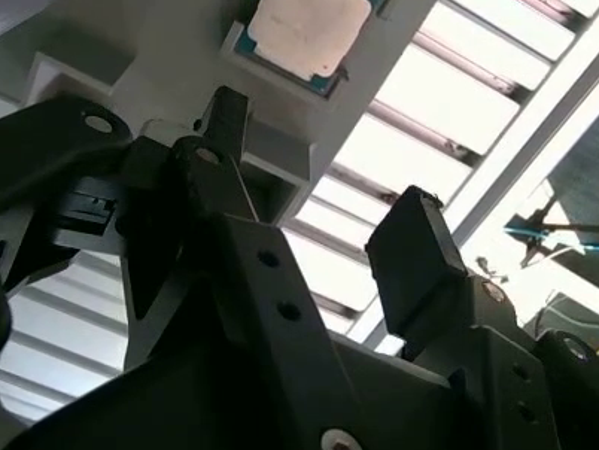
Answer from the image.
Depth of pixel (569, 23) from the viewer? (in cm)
about 27cm
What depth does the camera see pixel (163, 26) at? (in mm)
about 262mm
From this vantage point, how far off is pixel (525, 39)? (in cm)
about 27cm
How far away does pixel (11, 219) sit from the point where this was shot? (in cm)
about 8cm
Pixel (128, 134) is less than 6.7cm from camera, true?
no
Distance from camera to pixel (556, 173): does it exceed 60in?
no
